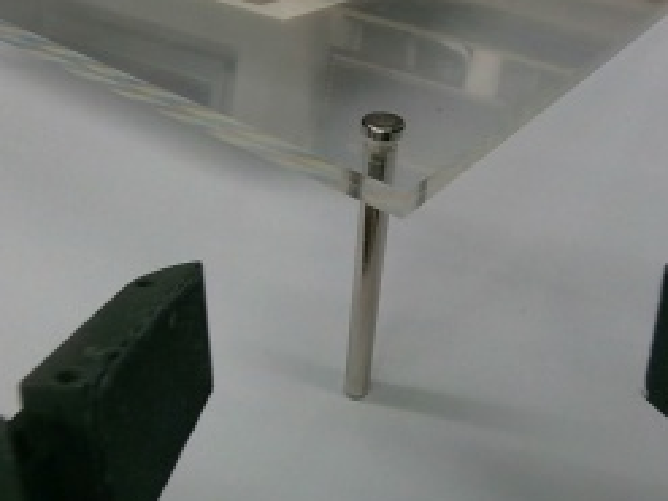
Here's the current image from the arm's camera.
Find the distance between the leg at [366, 264] and the camera. 12.2 cm
In the actual world, the surface at [444, 318] is how far from the leg at [366, 264]? 4.1 cm
Camera-wise, the surface at [528, 383] or the surface at [55, 201], which is closer? the surface at [528, 383]
